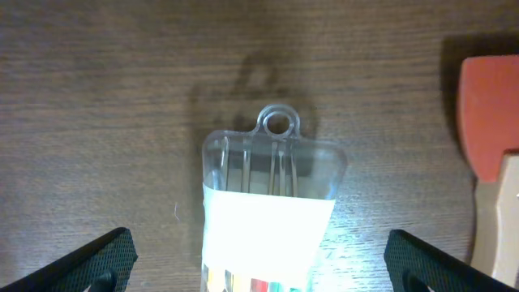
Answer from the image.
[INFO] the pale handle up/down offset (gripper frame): Down by 5.6cm
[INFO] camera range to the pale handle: 16.4cm
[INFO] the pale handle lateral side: Right
